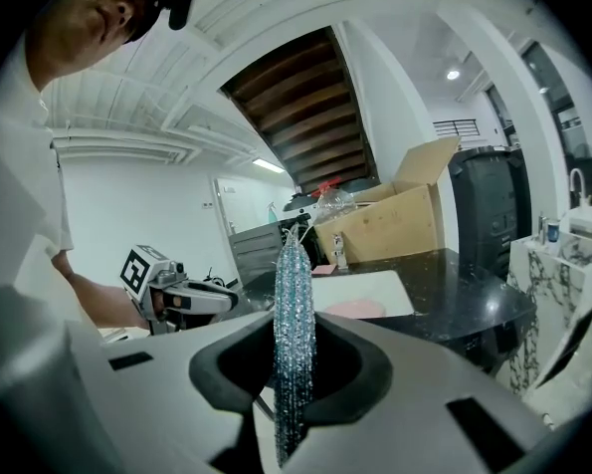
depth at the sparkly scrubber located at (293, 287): 8.2 cm
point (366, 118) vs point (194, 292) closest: Point (194, 292)
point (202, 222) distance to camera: 224.0 cm
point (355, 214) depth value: 63.5 cm
